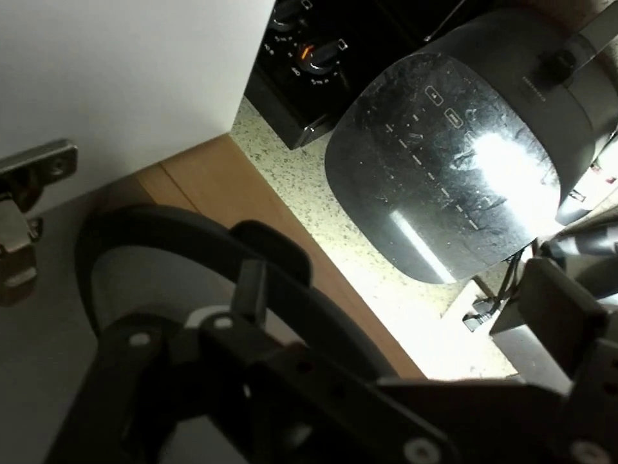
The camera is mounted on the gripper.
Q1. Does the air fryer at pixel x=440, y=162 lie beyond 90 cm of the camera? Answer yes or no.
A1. no

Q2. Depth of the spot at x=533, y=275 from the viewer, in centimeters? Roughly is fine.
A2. 15

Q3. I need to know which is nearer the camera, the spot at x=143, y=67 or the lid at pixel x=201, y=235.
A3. spot at x=143, y=67

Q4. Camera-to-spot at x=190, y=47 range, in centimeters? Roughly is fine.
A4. 20

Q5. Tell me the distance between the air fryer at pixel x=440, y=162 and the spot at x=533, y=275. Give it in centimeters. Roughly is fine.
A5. 40

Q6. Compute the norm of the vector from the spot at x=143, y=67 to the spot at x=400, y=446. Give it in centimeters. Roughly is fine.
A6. 17

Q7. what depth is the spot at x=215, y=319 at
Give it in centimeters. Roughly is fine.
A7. 12

